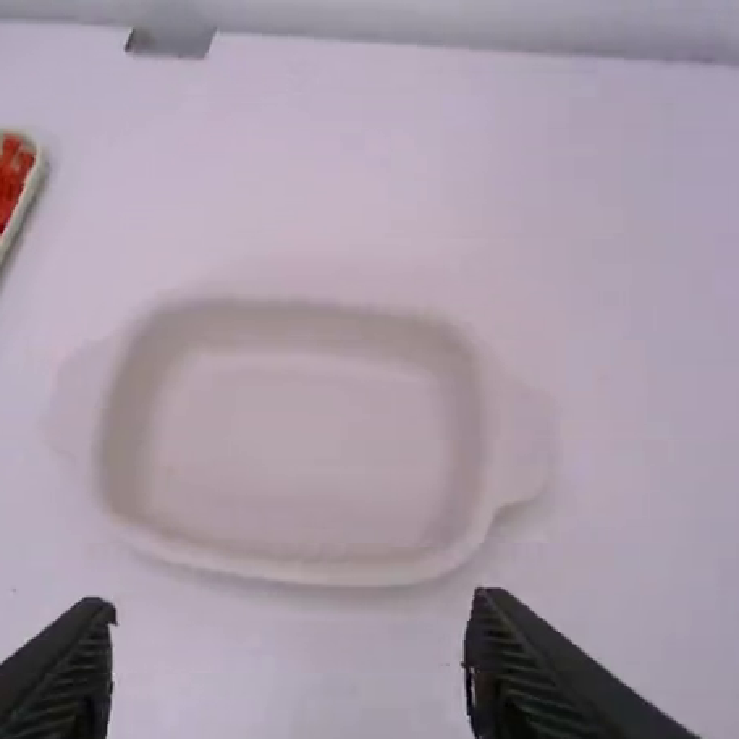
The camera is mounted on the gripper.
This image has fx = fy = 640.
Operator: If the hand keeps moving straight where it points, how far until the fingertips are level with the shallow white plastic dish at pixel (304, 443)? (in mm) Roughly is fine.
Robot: 220 millimeters
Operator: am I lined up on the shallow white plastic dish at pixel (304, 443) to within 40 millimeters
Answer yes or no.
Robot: No
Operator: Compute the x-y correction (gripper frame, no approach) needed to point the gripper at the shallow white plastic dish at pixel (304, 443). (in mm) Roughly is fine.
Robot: Right by 6 millimeters and down by 96 millimeters
